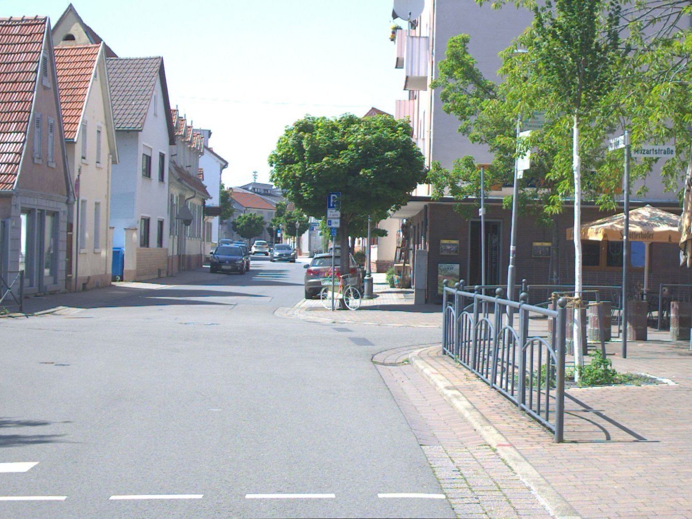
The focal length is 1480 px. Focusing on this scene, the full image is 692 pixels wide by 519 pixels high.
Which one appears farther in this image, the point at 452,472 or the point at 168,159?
the point at 168,159

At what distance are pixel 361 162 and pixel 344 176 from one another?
55 centimetres

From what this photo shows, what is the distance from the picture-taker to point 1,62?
40.4 meters

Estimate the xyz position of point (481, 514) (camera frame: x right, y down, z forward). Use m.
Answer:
(0.73, 1.37, 7.99)

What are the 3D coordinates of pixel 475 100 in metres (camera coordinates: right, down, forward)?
(3.01, -3.65, 34.39)

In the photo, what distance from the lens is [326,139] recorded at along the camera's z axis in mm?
37148

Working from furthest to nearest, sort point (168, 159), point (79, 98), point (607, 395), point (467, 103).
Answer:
point (168, 159) > point (79, 98) > point (467, 103) > point (607, 395)

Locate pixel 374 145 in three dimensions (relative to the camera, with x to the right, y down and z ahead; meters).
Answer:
(0.72, -2.83, 37.07)

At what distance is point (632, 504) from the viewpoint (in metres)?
8.23

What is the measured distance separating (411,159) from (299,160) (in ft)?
10.5

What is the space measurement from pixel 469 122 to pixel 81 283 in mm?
12772

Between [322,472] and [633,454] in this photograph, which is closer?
[322,472]

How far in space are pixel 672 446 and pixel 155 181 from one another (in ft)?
161

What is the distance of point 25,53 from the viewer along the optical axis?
132 ft

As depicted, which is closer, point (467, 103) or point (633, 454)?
point (633, 454)

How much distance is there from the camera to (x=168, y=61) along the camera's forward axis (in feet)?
201

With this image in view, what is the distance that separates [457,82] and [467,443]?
24819 millimetres

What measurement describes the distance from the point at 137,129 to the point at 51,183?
17373 millimetres

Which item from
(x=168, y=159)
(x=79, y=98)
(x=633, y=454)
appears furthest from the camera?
(x=168, y=159)

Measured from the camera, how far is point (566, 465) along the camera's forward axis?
9.83 meters

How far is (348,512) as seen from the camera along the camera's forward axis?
811 cm

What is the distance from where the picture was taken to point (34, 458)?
407 inches

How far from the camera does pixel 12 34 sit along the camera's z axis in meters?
40.9
